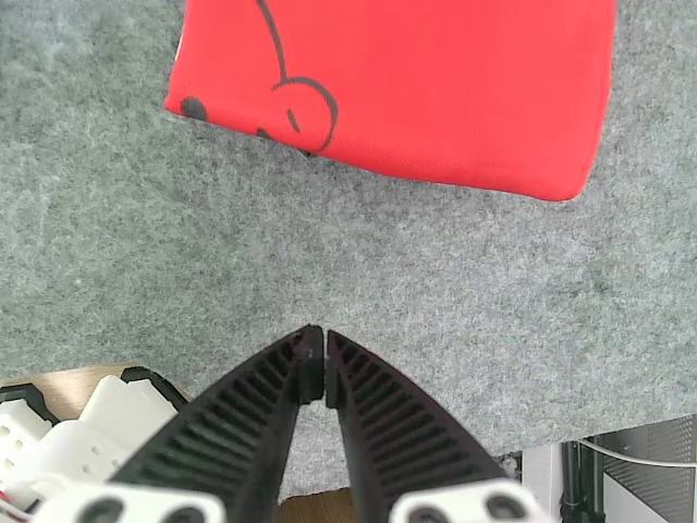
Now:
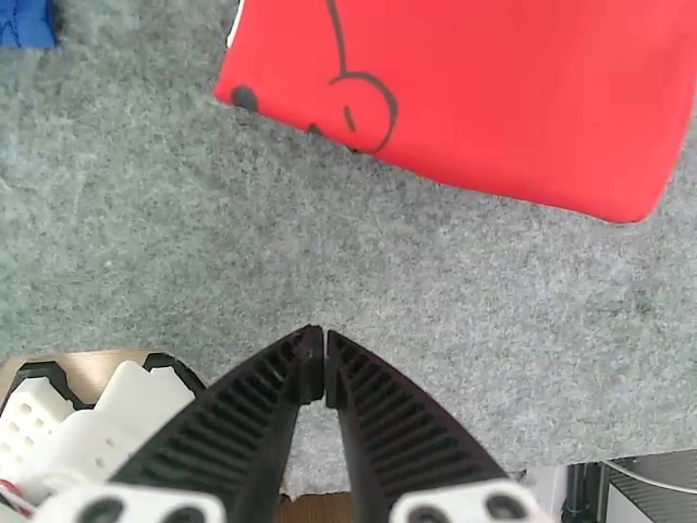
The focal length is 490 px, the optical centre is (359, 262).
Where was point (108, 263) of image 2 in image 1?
[77, 281]
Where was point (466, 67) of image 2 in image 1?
[398, 66]
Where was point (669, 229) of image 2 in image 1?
[617, 210]
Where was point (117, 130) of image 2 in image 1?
[77, 151]
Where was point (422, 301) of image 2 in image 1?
[388, 296]
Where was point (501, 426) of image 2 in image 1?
[477, 412]
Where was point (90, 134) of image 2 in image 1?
[52, 157]
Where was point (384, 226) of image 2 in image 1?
[346, 226]
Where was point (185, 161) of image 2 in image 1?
[147, 177]
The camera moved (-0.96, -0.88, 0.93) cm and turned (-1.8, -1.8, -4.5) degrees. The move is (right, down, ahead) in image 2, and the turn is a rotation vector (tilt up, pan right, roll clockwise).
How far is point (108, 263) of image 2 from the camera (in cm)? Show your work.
In image 1: (77, 281)
Lens distortion: small
Corrected for the turn = (77, 281) rotated by (1.8, 1.8, 4.5) degrees = (97, 244)
Shift in y = 244 - 263 = -19 px
Pixels from centre = 244 - 262 = -18 px
Depth = (focal length · move down - pixels from centre · move ahead) / shift = (490 · (-0.88) - (-18) · 0.93) / (-19) = (-431.2 - (-16.74)) / (-19) = -414.46 / (-19) = 21.8 cm
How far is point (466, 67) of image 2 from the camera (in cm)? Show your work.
In image 1: (398, 66)
Lens distortion: small
Corrected for the turn = (398, 66) rotated by (1.8, 1.8, 4.5) degrees = (430, 52)
Shift in x = 430 - 466 = -36 px
Pixels from centre = 430 - 359 = 71 px
Depth = (focal length · move right - pixels from centre · move ahead) / shift = (490 · (-0.96) - 71 · 0.93) / (-36) = (-470.4 - 66.03) / (-36) = -536.43 / (-36) = 14.9 cm
